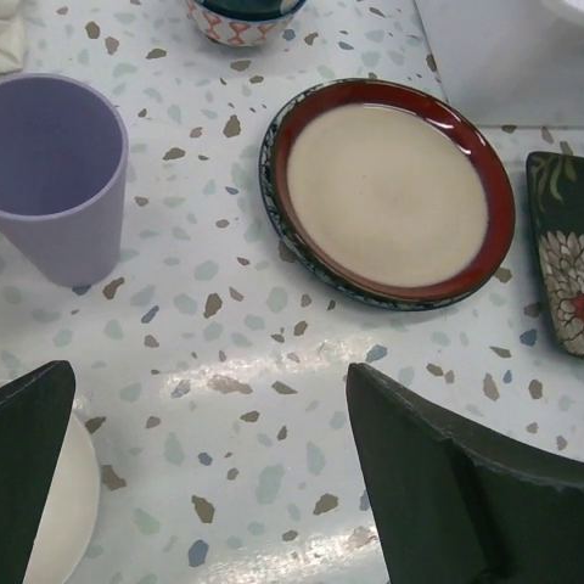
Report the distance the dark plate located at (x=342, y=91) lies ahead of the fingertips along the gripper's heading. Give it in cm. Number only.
31.4
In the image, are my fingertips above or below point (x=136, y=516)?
above
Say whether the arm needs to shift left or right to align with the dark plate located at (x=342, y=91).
right
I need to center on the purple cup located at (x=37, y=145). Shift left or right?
left
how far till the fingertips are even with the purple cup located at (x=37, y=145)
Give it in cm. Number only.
16.8
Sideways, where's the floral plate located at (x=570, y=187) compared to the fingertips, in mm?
right 312
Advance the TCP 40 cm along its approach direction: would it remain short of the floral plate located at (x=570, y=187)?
no
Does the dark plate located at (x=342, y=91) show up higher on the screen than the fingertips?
yes
